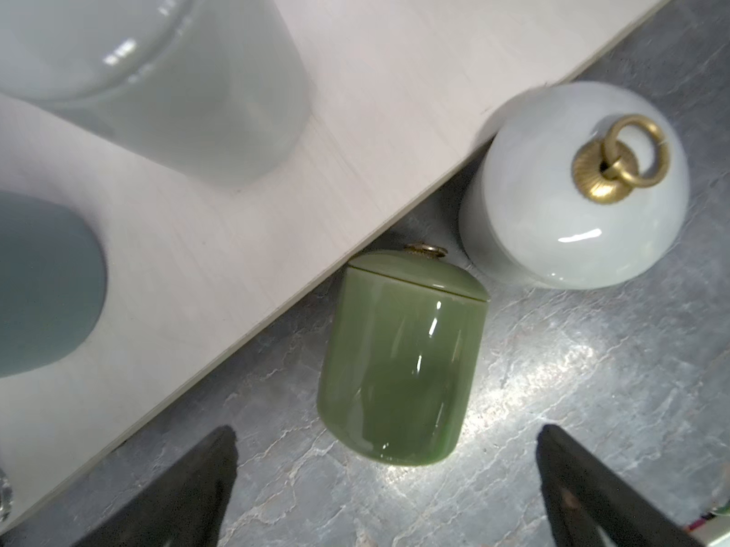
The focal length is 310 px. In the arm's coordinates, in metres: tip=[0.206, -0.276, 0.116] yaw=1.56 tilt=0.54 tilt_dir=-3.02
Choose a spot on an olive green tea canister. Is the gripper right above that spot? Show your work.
Olive green tea canister: at (398, 371)
Going straight down, the gripper lands at: (384, 415)
Gap right in the image ≈ 0.006 m
Gap up in the image ≈ 0.015 m
Image right, in the arm's axes = (cos(yaw), sin(yaw)) = (cos(1.56), sin(1.56)) = (0.011, 1.000)
Image up, in the arm's axes = (-sin(yaw), cos(yaw)) = (-1.000, 0.011)
Move = gap right × image right + gap up × image up = 0.006 × (0.011, 1.000) + 0.015 × (-1.000, 0.011) = (-0.015, 0.006) m
Goal = tip + move = (0.206, -0.276) + (-0.015, 0.006) = (0.191, -0.270) m
Length of the move = √((-0.015)² + 0.006²) = 0.016 m
Lined up (within 0.02 m)? 0.016 < 0.02, so yes
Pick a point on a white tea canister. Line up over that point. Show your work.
White tea canister: at (574, 203)
Going straight down, the gripper lands at: (384, 415)
Gap right in the image ≈ 0.068 m
Gap up in the image ≈ 0.073 m
Image right, in the arm's axes = (cos(yaw), sin(yaw)) = (cos(1.56), sin(1.56)) = (0.011, 1.000)
Image up, in the arm's axes = (-sin(yaw), cos(yaw)) = (-1.000, 0.011)
Move = gap right × image right + gap up × image up = 0.068 × (0.011, 1.000) + 0.073 × (-1.000, 0.011) = (-0.072, 0.069) m
Goal = tip + move = (0.206, -0.276) + (-0.072, 0.069) = (0.134, -0.207) m
Length of the move = √((-0.072)² + 0.069²) = 0.100 m
Lined up before the move (within 0.02 m)? 0.100 ≥ 0.02, so no
